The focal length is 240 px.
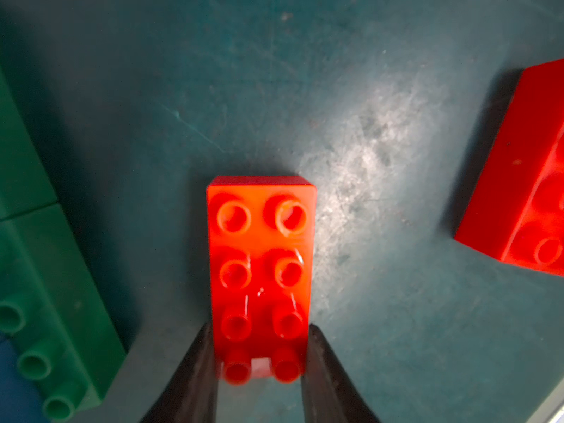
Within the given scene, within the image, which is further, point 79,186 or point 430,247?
point 430,247

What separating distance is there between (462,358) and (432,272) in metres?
0.050

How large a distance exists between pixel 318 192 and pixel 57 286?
0.092m

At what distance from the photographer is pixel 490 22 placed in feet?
0.282

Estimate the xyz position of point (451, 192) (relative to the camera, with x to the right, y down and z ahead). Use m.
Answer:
(0.066, -0.007, 0.099)

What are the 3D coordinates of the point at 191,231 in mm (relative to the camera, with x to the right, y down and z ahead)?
(-33, 7, 85)

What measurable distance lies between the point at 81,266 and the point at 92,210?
0.020 meters

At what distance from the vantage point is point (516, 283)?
0.117 metres

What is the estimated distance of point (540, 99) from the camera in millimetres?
84

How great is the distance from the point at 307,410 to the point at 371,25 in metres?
0.120

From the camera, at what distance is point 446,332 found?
0.117 meters

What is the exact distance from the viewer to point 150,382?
97mm

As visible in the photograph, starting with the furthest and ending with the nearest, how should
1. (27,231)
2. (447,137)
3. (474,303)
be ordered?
(474,303)
(447,137)
(27,231)

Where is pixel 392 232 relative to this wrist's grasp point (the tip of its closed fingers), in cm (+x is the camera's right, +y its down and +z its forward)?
(5.2, -4.1, 0.3)

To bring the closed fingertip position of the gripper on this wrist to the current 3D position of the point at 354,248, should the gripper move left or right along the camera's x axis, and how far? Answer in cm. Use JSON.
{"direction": "right", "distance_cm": 3.7}

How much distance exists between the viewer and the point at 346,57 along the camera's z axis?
8.0 centimetres

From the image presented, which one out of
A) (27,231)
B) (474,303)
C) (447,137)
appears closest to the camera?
(27,231)

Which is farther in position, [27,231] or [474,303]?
[474,303]

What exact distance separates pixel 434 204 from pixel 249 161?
0.075 meters

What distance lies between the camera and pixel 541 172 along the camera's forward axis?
8.0cm

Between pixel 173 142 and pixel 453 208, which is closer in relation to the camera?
pixel 173 142

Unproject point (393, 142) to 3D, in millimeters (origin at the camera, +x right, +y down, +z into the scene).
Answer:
(41, -24, 90)

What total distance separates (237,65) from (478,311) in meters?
0.143

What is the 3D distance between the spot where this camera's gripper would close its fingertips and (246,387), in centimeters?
2.7

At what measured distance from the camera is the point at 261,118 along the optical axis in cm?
8.0

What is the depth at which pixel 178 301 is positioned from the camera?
91 mm

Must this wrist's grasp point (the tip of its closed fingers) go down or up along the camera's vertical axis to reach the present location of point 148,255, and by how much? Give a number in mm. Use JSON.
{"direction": "up", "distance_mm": 33}
